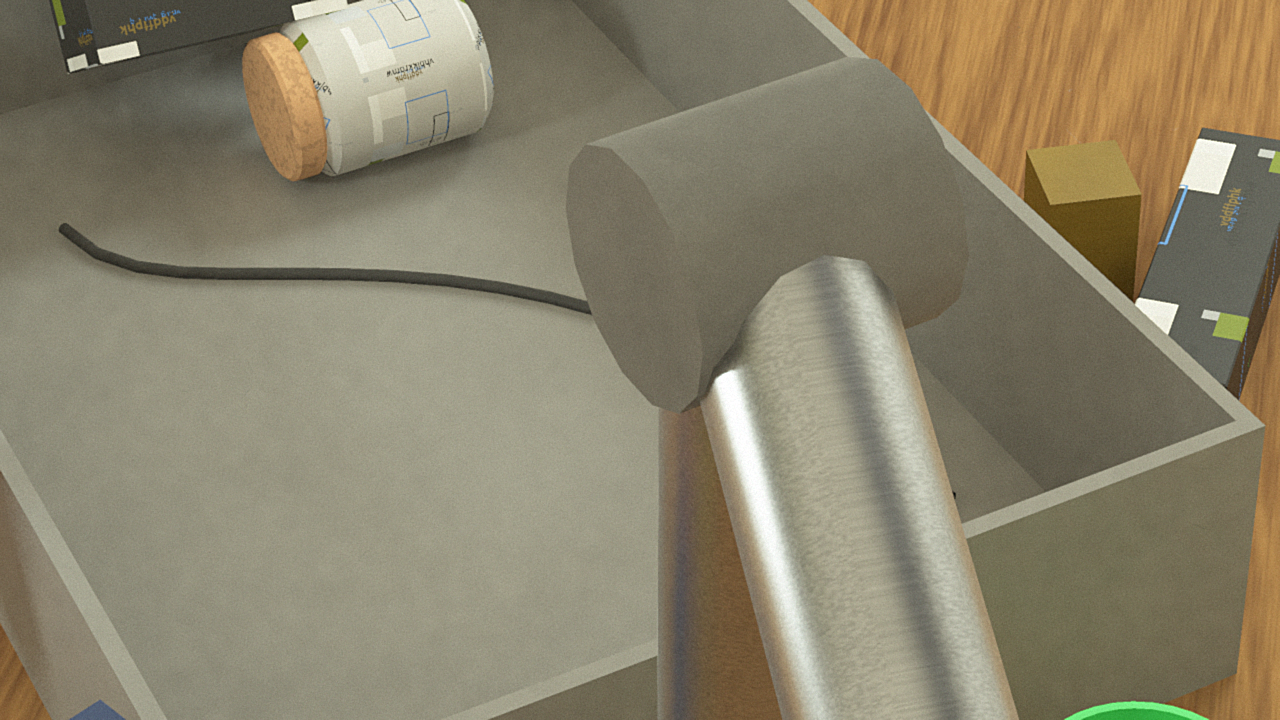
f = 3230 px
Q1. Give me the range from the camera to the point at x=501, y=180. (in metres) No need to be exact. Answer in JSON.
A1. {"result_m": 1.5}

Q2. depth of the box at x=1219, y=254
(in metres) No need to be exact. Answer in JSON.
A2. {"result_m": 1.3}

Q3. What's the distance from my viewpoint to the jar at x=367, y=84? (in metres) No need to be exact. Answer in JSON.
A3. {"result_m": 1.4}

